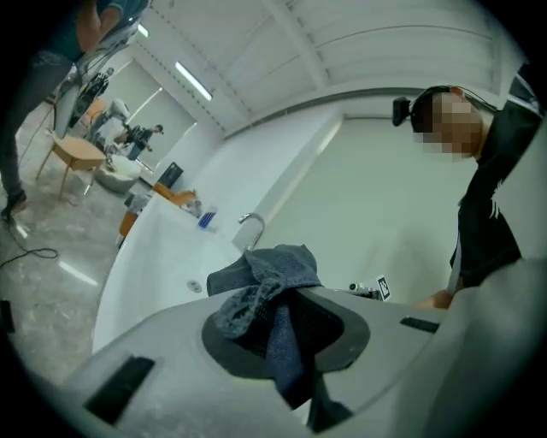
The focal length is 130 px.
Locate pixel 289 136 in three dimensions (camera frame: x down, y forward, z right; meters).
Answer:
(-0.891, 1.259, 0.135)

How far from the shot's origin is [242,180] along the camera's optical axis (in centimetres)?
122.6

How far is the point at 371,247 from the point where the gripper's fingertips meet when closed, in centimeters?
63.6

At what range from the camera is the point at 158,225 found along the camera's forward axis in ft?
1.641

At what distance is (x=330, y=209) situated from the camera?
0.767 metres

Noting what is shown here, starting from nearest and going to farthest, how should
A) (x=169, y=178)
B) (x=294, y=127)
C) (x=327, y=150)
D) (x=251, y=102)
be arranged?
(x=327, y=150) → (x=294, y=127) → (x=251, y=102) → (x=169, y=178)

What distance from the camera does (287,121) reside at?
1.630 meters

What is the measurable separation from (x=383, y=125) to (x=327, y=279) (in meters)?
1.482

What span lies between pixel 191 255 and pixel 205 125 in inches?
187.13

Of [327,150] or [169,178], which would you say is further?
[169,178]

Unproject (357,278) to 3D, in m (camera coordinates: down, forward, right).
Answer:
(0.284, 0.522, 0.382)

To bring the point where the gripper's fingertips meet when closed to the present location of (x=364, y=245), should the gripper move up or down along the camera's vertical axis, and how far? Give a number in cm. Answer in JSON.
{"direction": "down", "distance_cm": 8.4}

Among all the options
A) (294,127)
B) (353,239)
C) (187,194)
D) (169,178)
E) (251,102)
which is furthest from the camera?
(169,178)

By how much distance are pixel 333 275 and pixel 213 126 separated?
203.17 inches

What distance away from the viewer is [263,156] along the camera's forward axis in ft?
4.262

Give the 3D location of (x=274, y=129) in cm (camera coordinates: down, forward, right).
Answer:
(-130.7, 167.6, -3.1)

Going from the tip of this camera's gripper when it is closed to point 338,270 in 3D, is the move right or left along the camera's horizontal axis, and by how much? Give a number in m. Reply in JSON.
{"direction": "right", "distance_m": 0.298}

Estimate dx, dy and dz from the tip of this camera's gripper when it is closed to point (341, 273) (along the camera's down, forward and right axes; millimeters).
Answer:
(218, 463, 311)

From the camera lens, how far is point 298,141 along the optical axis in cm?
108.7

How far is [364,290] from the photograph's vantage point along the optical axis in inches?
9.99

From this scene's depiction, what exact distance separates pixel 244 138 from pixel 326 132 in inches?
77.29

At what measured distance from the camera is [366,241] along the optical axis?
0.571 meters

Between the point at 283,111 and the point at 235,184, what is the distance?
1.681 meters

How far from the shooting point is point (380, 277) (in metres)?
0.262

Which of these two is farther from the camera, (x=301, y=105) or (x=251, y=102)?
(x=251, y=102)

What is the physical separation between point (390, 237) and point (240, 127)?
3.687 m

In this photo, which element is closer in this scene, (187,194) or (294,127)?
(294,127)
